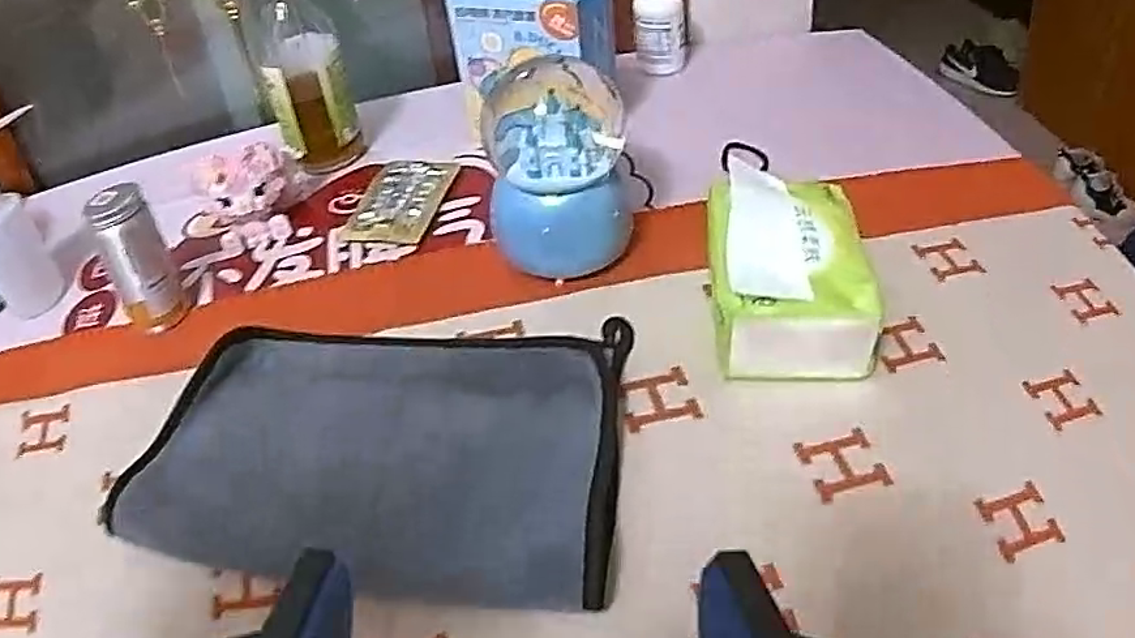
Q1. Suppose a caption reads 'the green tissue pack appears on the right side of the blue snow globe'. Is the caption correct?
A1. yes

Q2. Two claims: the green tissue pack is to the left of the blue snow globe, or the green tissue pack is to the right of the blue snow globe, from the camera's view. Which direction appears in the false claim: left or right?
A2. left

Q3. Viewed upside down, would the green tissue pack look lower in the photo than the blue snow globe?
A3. no

